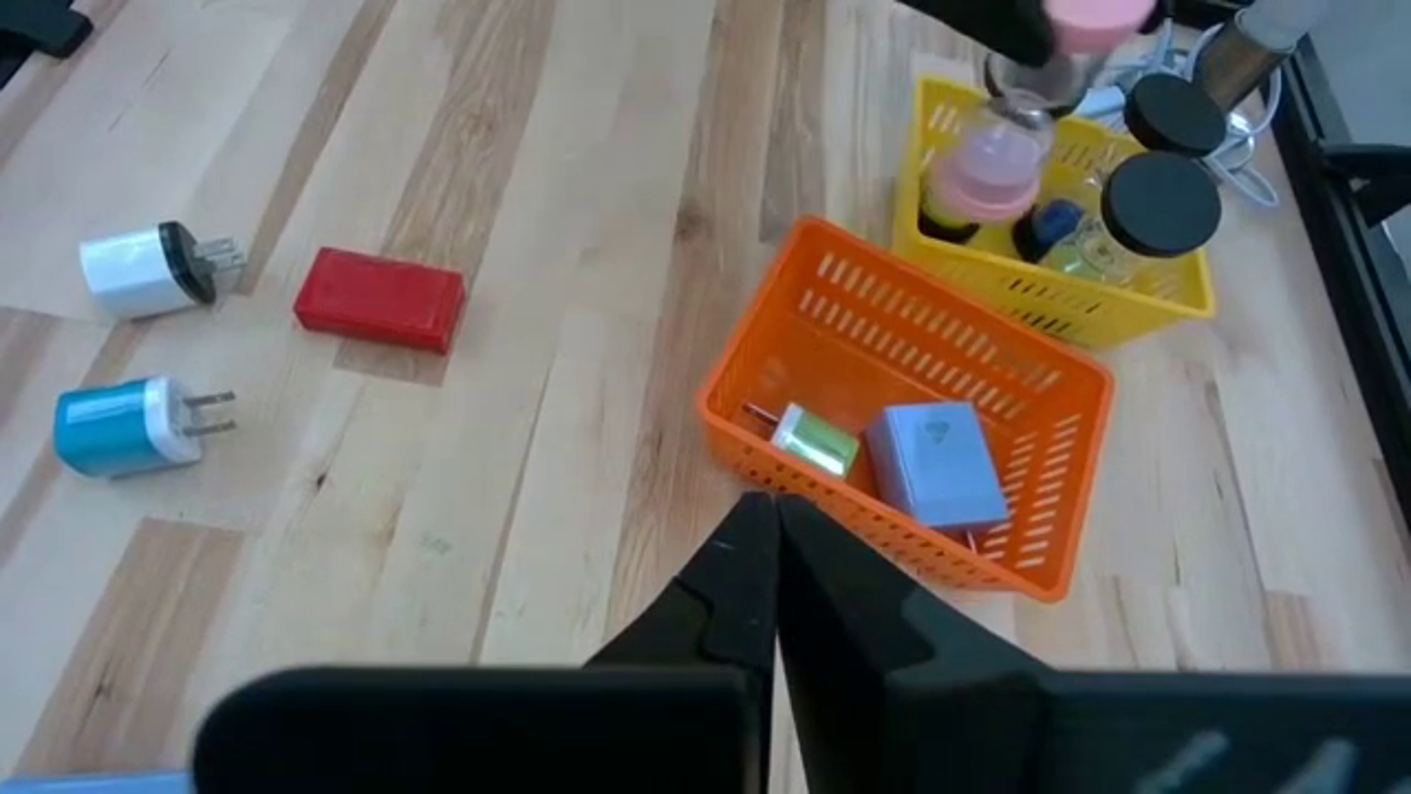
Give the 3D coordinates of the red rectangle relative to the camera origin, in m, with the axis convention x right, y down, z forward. (-0.141, -0.044, 0.305)
